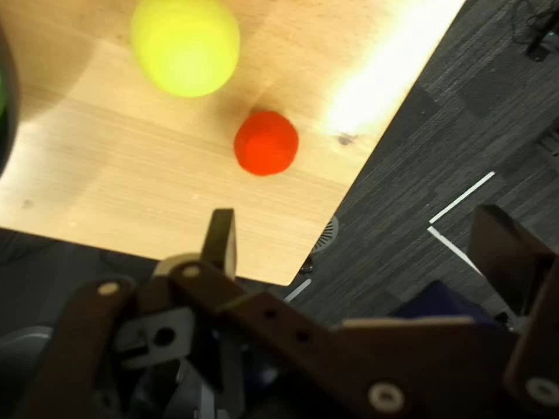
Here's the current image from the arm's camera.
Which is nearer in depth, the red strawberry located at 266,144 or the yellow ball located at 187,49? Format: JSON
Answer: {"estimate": "yellow ball"}
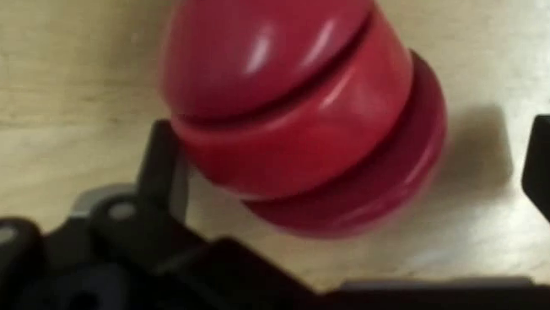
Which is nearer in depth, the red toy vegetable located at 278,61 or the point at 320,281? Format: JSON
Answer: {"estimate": "red toy vegetable located at 278,61"}
